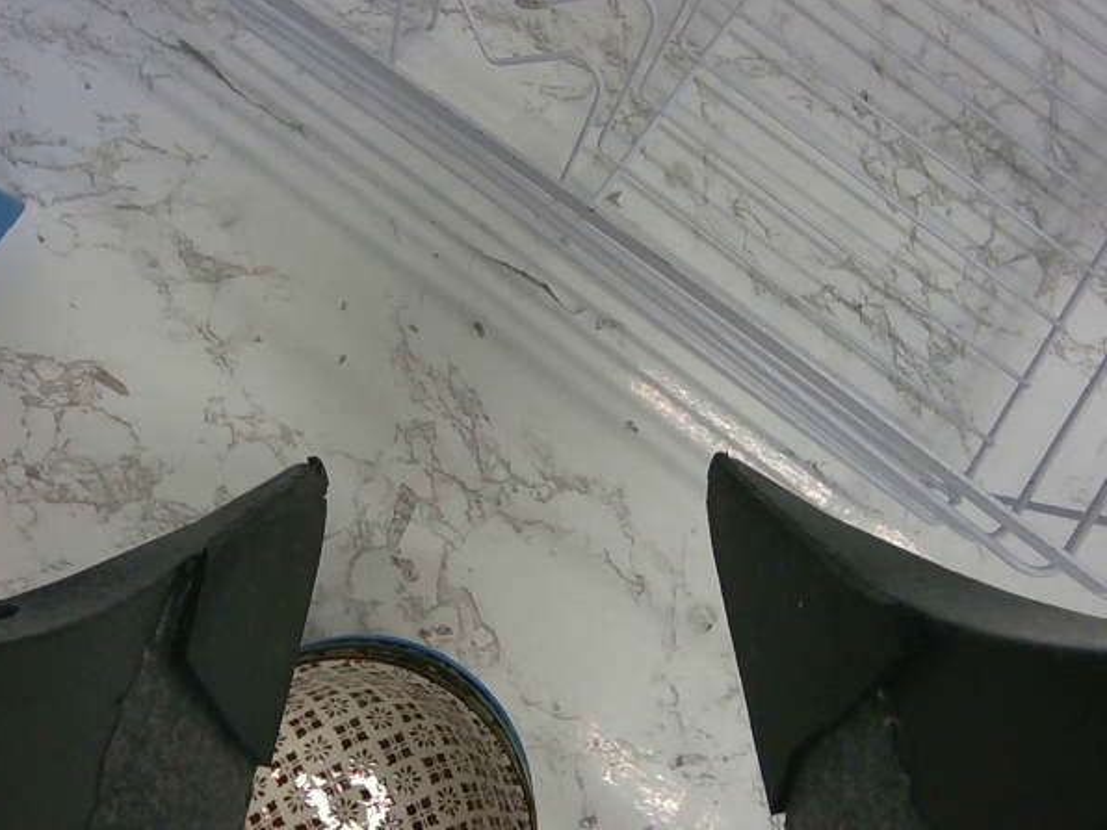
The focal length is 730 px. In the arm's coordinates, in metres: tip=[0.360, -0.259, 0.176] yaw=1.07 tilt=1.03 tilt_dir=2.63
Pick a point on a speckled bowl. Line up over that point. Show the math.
Speckled bowl: at (394, 738)
Going straight down, the gripper lands at: (512, 489)
Offset right in the image ≈ -0.043 m
Offset up in the image ≈ -0.088 m
Image right, in the arm's axes = (cos(yaw), sin(yaw)) = (cos(1.07), sin(1.07)) = (0.480, 0.877)
Image up, in the arm's axes = (-sin(yaw), cos(yaw)) = (-0.877, 0.480)
Move = offset right · image right + offset up · image up = -0.043 · (0.480, 0.877) + (-0.088) · (-0.877, 0.480) = (0.057, -0.080) m
Target = tip + move = (0.360, -0.259) + (0.057, -0.080) = (0.417, -0.339) m
Length of the move = √(0.057² + (-0.080)²) = 0.098 m
Lined up to begin with (within 0.02 m)? 0.098 ≥ 0.02, so no
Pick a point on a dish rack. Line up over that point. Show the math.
Dish rack: at (823, 151)
Going straight down, the gripper lands at: (512, 489)
Offset right in the image ≈ 0.143 m
Offset up in the image ≈ 0.153 m
Image right, in the arm's axes = (cos(yaw), sin(yaw)) = (cos(1.07), sin(1.07)) = (0.480, 0.877)
Image up, in the arm's axes = (-sin(yaw), cos(yaw)) = (-0.877, 0.480)
Move = offset right · image right + offset up · image up = 0.143 · (0.480, 0.877) + 0.153 · (-0.877, 0.480) = (-0.066, 0.199) m
Target = tip + move = (0.360, -0.259) + (-0.066, 0.199) = (0.294, -0.060) m
Length of the move = √((-0.066)² + 0.199²) = 0.210 m
Lined up to begin with (within 0.02 m)? 0.210 ≥ 0.02, so no
